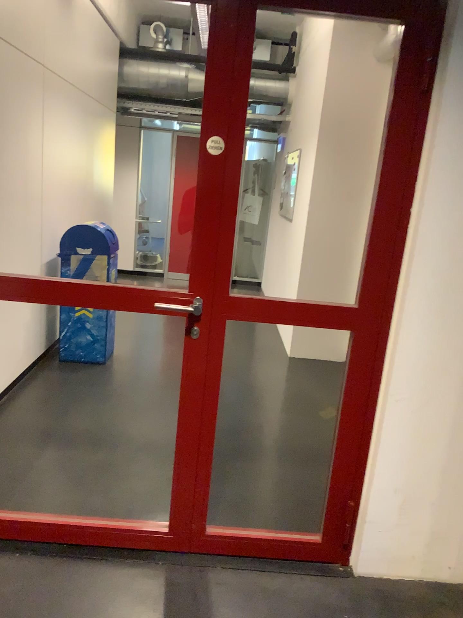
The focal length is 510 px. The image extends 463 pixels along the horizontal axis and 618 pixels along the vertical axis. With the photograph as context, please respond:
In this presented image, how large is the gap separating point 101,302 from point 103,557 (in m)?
1.03

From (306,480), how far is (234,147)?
1.80 metres

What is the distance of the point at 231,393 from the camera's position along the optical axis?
3818 millimetres

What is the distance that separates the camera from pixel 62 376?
379 cm

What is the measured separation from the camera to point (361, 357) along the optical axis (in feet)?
6.34

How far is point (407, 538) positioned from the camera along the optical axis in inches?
81.8

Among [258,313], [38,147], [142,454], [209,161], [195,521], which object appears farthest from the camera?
[38,147]

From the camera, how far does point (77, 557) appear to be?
2031 millimetres

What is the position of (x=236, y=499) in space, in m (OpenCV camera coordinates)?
(0.02, 0.94, 2.50)

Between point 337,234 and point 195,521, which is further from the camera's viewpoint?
point 337,234

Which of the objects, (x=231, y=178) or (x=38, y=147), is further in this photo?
(x=38, y=147)

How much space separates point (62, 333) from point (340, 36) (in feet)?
11.0

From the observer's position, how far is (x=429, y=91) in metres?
1.72

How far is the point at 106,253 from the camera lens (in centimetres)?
400

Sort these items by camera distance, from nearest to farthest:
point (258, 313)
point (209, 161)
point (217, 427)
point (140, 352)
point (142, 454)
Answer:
1. point (209, 161)
2. point (258, 313)
3. point (142, 454)
4. point (217, 427)
5. point (140, 352)

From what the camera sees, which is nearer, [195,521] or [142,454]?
[195,521]

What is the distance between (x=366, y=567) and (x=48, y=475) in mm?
1551

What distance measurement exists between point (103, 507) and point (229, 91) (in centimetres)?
185

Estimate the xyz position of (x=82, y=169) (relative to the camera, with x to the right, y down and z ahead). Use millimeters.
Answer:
(-1357, -1244, 4637)

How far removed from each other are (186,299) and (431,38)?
1203mm

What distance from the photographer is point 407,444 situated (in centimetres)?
198

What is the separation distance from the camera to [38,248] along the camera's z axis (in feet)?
11.9

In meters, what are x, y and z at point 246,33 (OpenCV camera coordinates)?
(0.04, -0.88, 1.66)
